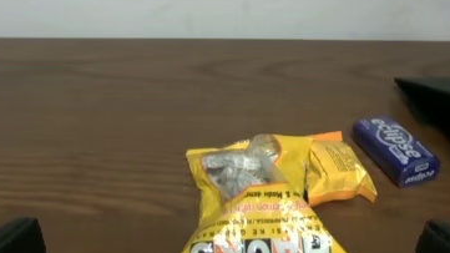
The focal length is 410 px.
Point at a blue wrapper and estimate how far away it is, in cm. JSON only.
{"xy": [404, 158], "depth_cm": 33.9}
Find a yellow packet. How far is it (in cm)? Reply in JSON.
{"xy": [338, 177], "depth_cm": 31.7}
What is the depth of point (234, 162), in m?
0.308
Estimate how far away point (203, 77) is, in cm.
51.1
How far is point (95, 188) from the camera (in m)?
0.343
